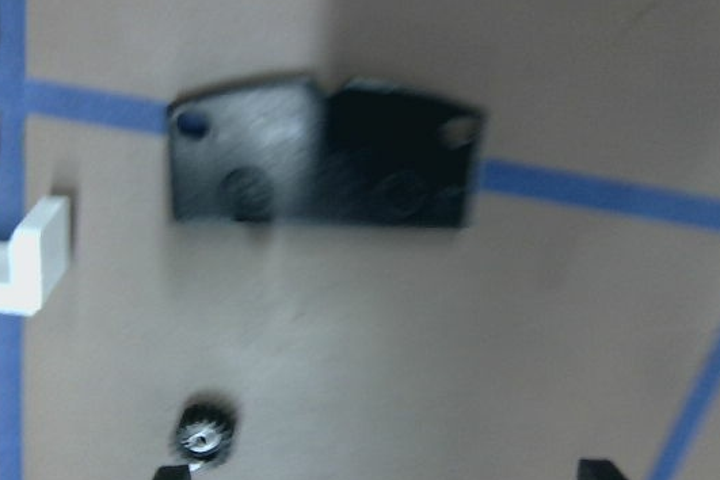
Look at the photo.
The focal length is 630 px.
What's the grasp width for the tiny gear at (206,430)? Give it in inches. Digits only. -> 0.8
